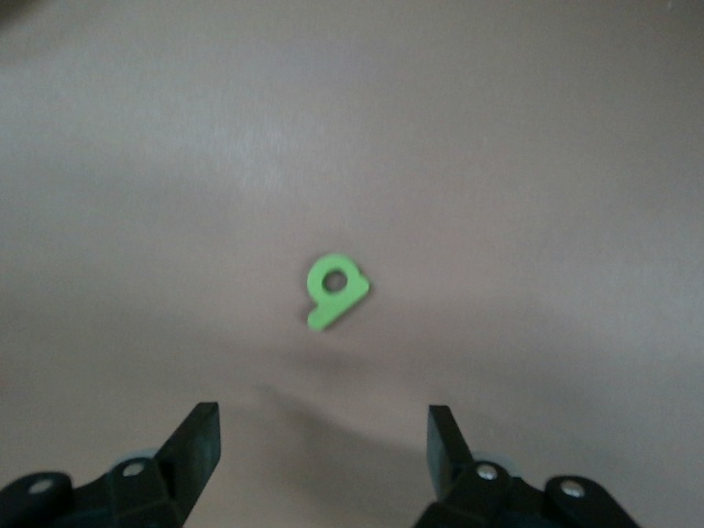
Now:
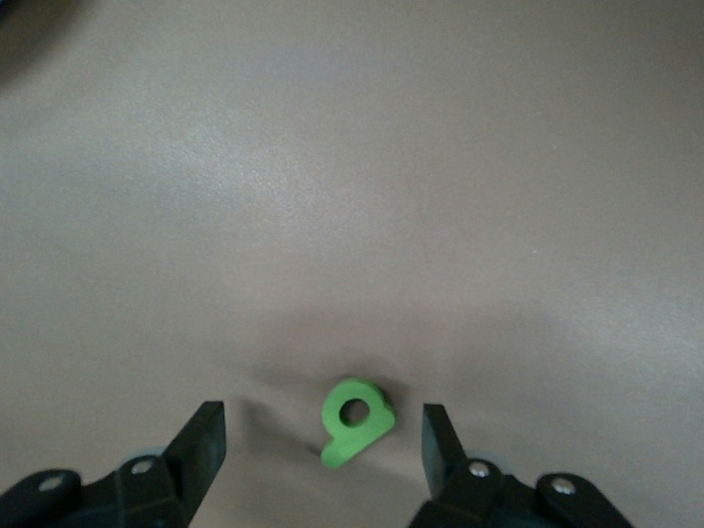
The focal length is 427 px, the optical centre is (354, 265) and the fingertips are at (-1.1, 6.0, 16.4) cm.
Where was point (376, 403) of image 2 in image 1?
[353, 274]
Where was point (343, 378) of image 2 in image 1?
[324, 254]
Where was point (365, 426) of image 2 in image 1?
[344, 293]
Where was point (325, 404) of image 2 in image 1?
[309, 275]
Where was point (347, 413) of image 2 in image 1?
[328, 283]
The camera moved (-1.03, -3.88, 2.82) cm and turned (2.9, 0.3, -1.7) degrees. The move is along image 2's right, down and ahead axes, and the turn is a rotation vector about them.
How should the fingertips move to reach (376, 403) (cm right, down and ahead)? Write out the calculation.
Same point in image 1: (353, 274)
Lens distortion: small
Without the rotation = (353, 274) rotated by (-2.9, -0.3, 1.7) degrees = (350, 296)
Parallax in y = 296 - 403 = -107 px
Pixels from centre = 296 - 265 = 31 px
Depth = (focal length * move down - pixels from centre * move ahead) / parallax = (427 * (-3.88) - 31 * 2.82) / (-107) = (-1656.76 - 87.42) / (-107) = -1744.18 / (-107) = 16.3 cm
Right of the camera = (x - centre x) * depth / focal length = (376 - 354) * 16.3 / 427 = 0.8 cm
Down from the camera = (y - centre y) * depth / focal length = (403 - 265) * 16.3 / 427 = 5.3 cm
Offset = (right, down, depth) - fingertips = (0.8, 5.3, 16.3) - (-1.1, 6.0, 16.4) = (1.9, -0.7, -0.1) cm
Between the fingers? yes
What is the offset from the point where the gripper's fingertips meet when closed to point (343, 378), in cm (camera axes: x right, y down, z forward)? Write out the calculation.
Same point in image 1: (324, 254)
Lens distortion: small
Without the rotation = (324, 254) rotated by (-2.9, -0.3, 1.7) degrees = (322, 275)
Parallax in y = 275 - 378 = -103 px
Pixels from centre = 275 - 265 = 10 px
Depth = (focal length * move down - pixels from centre * move ahead) / parallax = (427 * (-3.88) - 10 * 2.82) / (-103) = (-1656.76 - 28.2) / (-103) = -1684.96 / (-103) = 16.4 cm
Right of the camera = (x - centre x) * depth / focal length = (343 - 354) * 16.4 / 427 = -0.4 cm
Down from the camera = (y - centre y) * depth / focal length = (378 - 265) * 16.4 / 427 = 4.3 cm
Offset = (right, down, depth) - fingertips = (-0.4, 4.3, 16.4) - (-1.1, 6.0, 16.4) = (0.7, -1.7, 0.0) cm
Between the fingers? maybe
